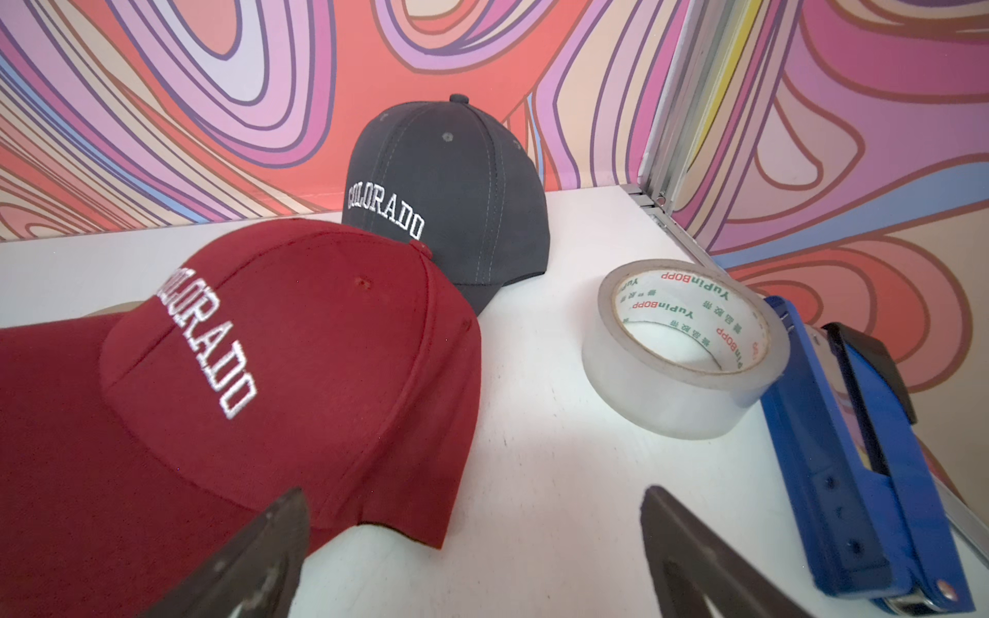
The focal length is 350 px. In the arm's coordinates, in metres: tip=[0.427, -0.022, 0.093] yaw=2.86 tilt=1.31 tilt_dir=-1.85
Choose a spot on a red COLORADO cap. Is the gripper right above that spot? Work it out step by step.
Red COLORADO cap: pixel (268, 375)
Spot straight below the gripper: (479, 587)
Error right in the picture ≈ -0.087 m
Error up in the picture ≈ 0.050 m
Picture right, in the arm's axes = (cos(yaw), sin(yaw)) = (cos(2.86), sin(2.86)) = (-0.961, 0.278)
Picture up, in the arm's axes = (-sin(yaw), cos(yaw)) = (-0.278, -0.961)
Move = error right * picture right + error up * picture up = -0.087 * (-0.961, 0.278) + 0.050 * (-0.278, -0.961) = (0.070, -0.072) m
Target = tip + move = (0.427, -0.022) + (0.070, -0.072) = (0.497, -0.094) m
Length of the move = sqrt(0.070^2 + (-0.072)^2) = 0.100 m
Lined up (within 0.02 m)? 0.100 >= 0.02, so no
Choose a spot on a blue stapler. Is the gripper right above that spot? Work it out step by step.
Blue stapler: pixel (856, 454)
Spot straight below the gripper: (479, 587)
Error right in the picture ≈ 0.173 m
Error up in the picture ≈ 0.042 m
Picture right, in the arm's axes = (cos(yaw), sin(yaw)) = (cos(2.86), sin(2.86)) = (-0.961, 0.278)
Picture up, in the arm's axes = (-sin(yaw), cos(yaw)) = (-0.278, -0.961)
Move = error right * picture right + error up * picture up = 0.173 * (-0.961, 0.278) + 0.042 * (-0.278, -0.961) = (-0.178, 0.008) m
Target = tip + move = (0.427, -0.022) + (-0.178, 0.008) = (0.249, -0.014) m
Length of the move = sqrt((-0.178)^2 + 0.008^2) = 0.178 m
Lined up (within 0.02 m)? 0.178 >= 0.02, so no
